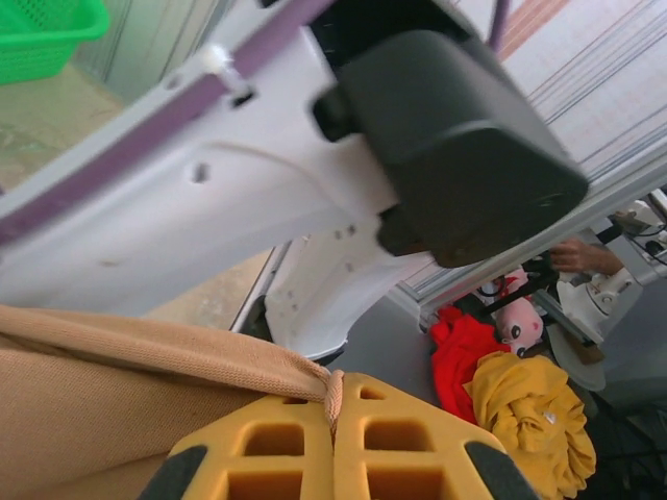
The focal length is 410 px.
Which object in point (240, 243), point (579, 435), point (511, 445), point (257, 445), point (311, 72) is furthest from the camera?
point (579, 435)

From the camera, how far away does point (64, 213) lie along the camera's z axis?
121 mm

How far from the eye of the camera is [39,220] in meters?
0.12

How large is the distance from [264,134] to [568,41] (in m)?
0.51

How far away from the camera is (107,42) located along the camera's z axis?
1.928ft

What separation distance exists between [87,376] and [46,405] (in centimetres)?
1.0

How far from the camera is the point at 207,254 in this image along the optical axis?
0.14 meters

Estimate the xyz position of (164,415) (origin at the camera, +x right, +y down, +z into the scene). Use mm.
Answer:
(-36, 37, 88)

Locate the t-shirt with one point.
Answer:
(104, 395)

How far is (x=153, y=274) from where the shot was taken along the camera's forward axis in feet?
0.44

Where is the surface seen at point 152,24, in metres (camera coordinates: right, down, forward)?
(-0.245, -0.310, 0.559)

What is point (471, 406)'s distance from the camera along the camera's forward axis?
64.0 centimetres

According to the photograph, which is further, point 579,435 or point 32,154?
point 579,435

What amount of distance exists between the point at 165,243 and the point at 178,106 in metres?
0.04

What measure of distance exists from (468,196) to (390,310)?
0.61m

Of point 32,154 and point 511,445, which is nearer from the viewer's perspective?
point 32,154

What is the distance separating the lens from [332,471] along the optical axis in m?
0.06

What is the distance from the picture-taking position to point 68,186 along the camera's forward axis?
4.77 inches
